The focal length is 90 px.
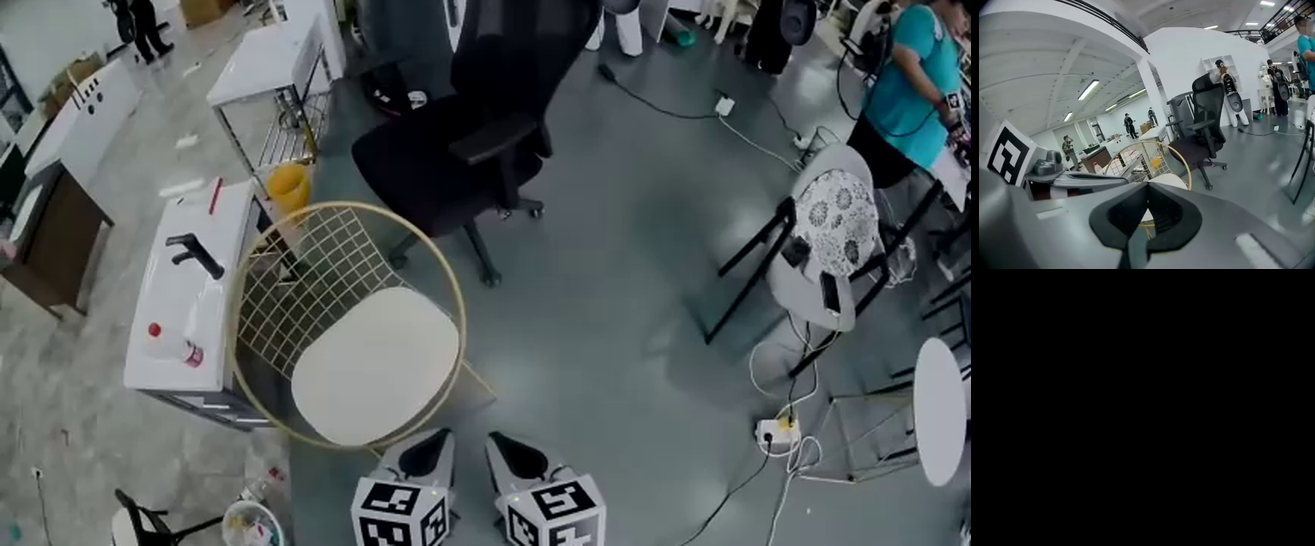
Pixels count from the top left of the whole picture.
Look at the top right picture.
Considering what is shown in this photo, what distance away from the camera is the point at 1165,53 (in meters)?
2.359

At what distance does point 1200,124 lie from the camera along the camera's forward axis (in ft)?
1.924

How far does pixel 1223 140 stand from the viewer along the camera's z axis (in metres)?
0.702

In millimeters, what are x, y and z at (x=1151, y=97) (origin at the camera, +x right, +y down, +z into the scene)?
(110, -904, 2173)

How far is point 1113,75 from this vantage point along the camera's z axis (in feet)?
9.123

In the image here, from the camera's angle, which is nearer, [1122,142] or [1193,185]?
[1193,185]

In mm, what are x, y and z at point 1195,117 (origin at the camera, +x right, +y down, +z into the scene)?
(609, -215, 1074)

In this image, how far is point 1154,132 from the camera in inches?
76.66

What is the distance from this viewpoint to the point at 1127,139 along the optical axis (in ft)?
15.706

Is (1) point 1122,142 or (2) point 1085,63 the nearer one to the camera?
(2) point 1085,63

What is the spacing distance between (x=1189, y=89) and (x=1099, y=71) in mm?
2663

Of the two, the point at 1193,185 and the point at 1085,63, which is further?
the point at 1085,63

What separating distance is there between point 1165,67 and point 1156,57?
498mm

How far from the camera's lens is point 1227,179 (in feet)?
2.372

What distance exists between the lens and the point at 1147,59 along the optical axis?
216.6cm

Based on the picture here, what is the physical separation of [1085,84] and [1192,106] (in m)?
3.180

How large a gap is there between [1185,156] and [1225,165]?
0.564m
